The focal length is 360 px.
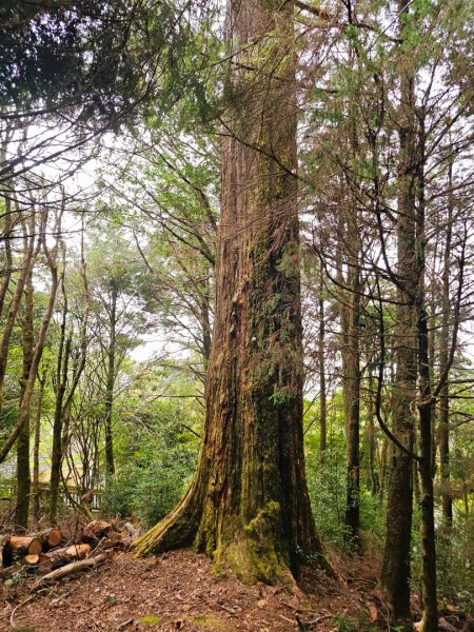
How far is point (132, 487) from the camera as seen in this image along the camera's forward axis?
790 centimetres

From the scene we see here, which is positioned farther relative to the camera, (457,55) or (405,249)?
(405,249)

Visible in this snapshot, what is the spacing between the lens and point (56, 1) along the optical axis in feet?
6.61

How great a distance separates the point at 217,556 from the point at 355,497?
3497 mm

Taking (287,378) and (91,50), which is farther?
(287,378)

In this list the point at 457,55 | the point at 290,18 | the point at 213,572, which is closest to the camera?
the point at 457,55

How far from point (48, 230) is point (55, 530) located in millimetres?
4799

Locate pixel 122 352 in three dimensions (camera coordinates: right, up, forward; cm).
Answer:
(-361, -115, 1152)

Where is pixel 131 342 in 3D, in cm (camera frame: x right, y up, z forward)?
(-331, -84, 1140)

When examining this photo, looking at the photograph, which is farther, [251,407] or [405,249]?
[251,407]

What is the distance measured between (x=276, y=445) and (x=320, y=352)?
1463mm

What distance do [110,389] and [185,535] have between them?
267 inches

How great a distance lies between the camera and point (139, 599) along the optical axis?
11.2 ft

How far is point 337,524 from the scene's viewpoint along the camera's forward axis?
5.87 meters

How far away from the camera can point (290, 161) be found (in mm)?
4555

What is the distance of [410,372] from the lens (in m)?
3.06

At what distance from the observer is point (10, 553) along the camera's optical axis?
433 centimetres

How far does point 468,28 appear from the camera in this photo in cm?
215

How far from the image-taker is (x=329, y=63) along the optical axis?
2.86 metres

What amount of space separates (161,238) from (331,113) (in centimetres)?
606

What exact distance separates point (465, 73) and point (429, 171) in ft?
1.94

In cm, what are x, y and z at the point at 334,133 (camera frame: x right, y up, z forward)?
(70, 131, 261)

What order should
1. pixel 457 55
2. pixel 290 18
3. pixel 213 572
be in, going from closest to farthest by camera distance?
pixel 457 55 → pixel 290 18 → pixel 213 572
